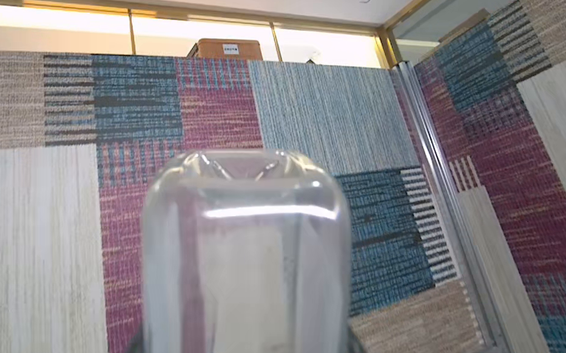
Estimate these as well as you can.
1. Estimate how far from the lens the spot at (490, 244) is. No need to be exact.
About 874 mm
2. Estimate how far from the lens the spot at (10, 301) is. No need to be exact.
About 475 mm
3. Estimate how far from the lens the spot at (108, 72) is. No need to be exact.
About 578 mm
4. Estimate how far from the lens the spot at (381, 332) is. No need to be exact.
About 761 mm
5. Estimate how far from the lens the spot at (151, 214) is. No need to be exact.
About 84 mm
6. Estimate how far from the lens the spot at (141, 178) is. No need to be exact.
About 579 mm
7. In this picture, how far from the camera is the spot at (511, 66)? No need to be exact.
About 768 mm
